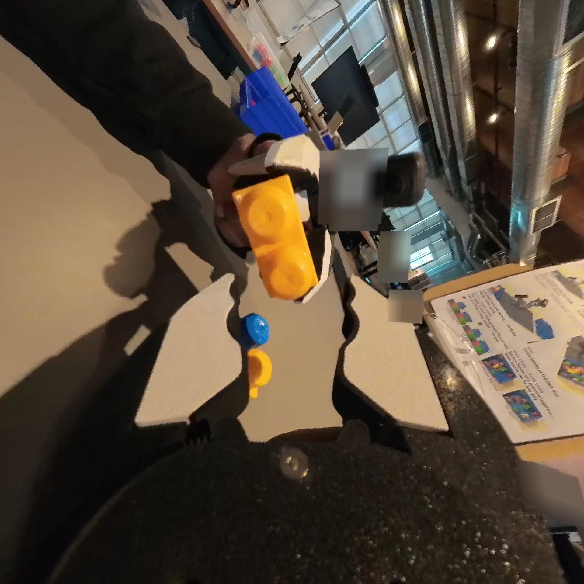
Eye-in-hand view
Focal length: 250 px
Tell me how far into the scene the small blue block located at (x=254, y=328) sits, measured from the camera. Tell me briefly.
Depth: 7.4 inches.
Tell me whether the small yellow block located at (x=259, y=368) is closer to the camera than the spot at pixel (x=539, y=162). (yes/no)
Yes
Estimate how far from the lens the board located at (x=512, y=347) is. Answer in a sentence.
The camera is 18.1 inches from the board located at (x=512, y=347).
Between the tan table located at (x=63, y=189) and the spot at pixel (x=28, y=442), which is nearer the lens? Tell me briefly.
The spot at pixel (x=28, y=442), it seems.
Distance from the small blue block located at (x=254, y=328) to the board located at (x=512, y=347)? Tell me briefly.
roughly 20.6 inches
In this picture, how far from the camera is the spot at pixel (x=279, y=379)? Answer in a sentence.
The camera is 10.8 inches from the spot at pixel (x=279, y=379).
Which is closest to the camera between the spot at pixel (x=557, y=109) and the spot at pixel (x=497, y=64)? Tell me briefly.
the spot at pixel (x=557, y=109)
Is the distance from the camera to the spot at pixel (x=49, y=3) greater than the distance to the spot at pixel (x=33, y=239)? (yes/no)
Yes
